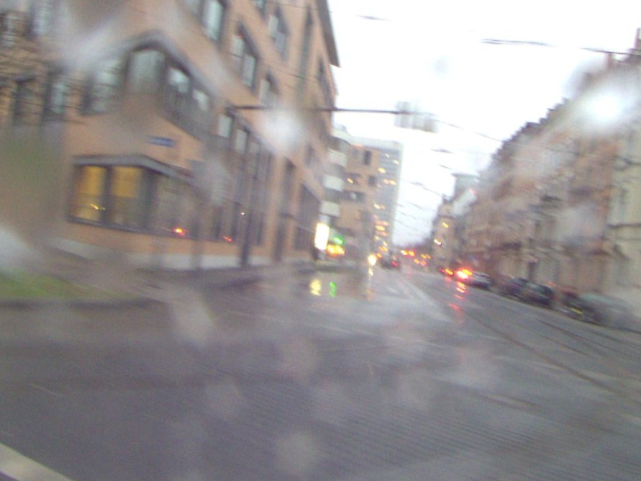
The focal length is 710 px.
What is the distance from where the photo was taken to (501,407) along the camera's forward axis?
832 cm

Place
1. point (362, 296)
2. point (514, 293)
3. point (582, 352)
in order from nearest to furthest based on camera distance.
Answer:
point (582, 352) → point (362, 296) → point (514, 293)

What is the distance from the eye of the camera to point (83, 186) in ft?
79.4

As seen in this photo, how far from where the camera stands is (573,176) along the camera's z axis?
5887cm

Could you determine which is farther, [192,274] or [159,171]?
[192,274]

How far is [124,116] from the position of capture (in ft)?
71.1

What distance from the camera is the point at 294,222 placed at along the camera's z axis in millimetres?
57179

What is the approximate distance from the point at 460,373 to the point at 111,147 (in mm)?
15253

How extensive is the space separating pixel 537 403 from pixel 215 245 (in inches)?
906

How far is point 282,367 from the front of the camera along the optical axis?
8.81 metres

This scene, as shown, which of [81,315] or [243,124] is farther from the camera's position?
[243,124]

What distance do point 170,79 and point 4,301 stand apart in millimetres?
11785

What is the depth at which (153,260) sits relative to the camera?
885 inches

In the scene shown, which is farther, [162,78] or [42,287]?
[162,78]

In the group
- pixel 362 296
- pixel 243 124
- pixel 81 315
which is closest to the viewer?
pixel 81 315

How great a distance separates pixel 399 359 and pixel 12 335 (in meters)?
5.74

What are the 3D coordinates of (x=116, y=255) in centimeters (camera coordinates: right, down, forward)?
(-610, 42, 2108)

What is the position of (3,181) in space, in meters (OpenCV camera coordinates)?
(-13.71, -2.44, 30.47)

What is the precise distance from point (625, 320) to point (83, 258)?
24.0 meters

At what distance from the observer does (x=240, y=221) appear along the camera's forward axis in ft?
117

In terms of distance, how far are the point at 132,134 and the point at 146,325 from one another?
11327 millimetres

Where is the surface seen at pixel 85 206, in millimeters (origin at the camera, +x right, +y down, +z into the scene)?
(-7985, -1105, 23917)

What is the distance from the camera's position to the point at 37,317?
34.7 feet
